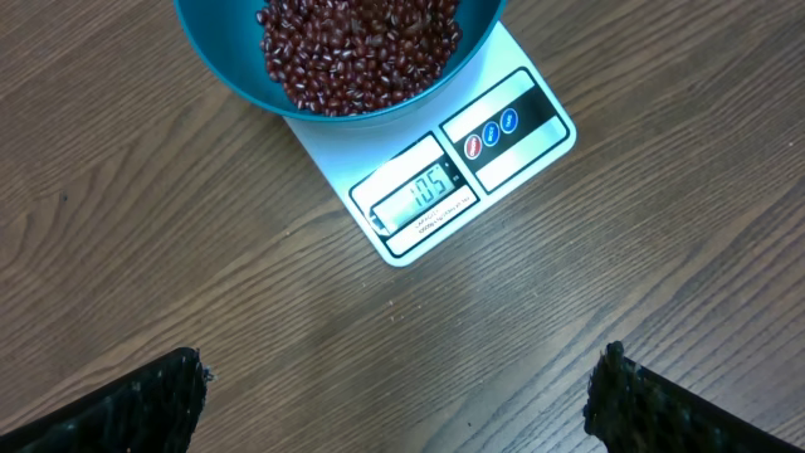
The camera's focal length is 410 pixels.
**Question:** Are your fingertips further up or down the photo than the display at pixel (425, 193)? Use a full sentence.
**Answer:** The fingertips are further down in the photo.

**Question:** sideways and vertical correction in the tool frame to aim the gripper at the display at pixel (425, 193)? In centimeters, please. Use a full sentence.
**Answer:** To center the display at pixel (425, 193) on the tool axis, the gripper moves 1.4 cm right and 2.5 cm down.

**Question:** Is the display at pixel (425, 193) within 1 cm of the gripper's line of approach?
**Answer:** Nope

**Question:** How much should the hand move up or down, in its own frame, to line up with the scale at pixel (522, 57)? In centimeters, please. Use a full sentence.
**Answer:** In the wrist view, the vertical jog that puts the tool tip in line with the scale at pixel (522, 57) is 5.5 cm up.

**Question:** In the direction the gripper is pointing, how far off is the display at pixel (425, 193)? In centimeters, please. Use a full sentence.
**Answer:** Depth-wise, along the approach, the display at pixel (425, 193) lies in front of the fingers by 18.0 cm.

